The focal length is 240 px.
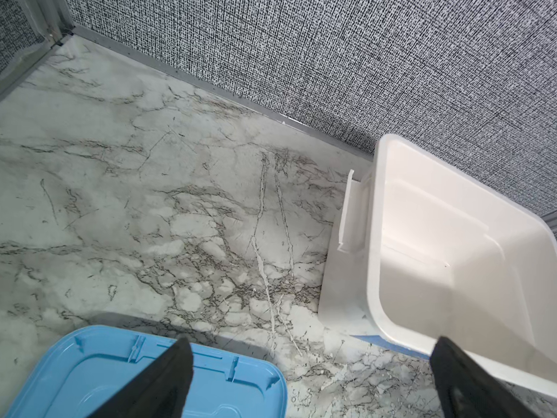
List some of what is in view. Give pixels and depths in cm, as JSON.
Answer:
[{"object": "open white plastic tub", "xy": [374, 253], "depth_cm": 21.8}, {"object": "flat blue plastic lid", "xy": [65, 374], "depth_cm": 26.3}]

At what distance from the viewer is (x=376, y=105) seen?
477mm

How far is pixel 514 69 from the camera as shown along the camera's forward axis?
0.367m

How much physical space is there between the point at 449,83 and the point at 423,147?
0.463 feet

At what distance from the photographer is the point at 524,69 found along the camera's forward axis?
0.362 meters

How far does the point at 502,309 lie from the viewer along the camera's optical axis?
1.120 ft

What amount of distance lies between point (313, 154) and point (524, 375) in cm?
41.5

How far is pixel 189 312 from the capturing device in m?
0.315

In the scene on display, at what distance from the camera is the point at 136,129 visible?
0.403m

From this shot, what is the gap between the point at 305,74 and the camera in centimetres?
46.3

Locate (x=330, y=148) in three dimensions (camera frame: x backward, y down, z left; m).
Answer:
(-0.505, -0.118, -0.113)

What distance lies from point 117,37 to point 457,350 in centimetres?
62.6

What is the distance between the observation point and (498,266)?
0.371m

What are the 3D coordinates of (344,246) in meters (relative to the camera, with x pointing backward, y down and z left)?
(-0.247, 0.037, -0.071)

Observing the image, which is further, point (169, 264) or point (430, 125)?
point (430, 125)

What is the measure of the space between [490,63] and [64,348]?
0.676m

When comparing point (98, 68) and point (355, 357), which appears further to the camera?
point (98, 68)
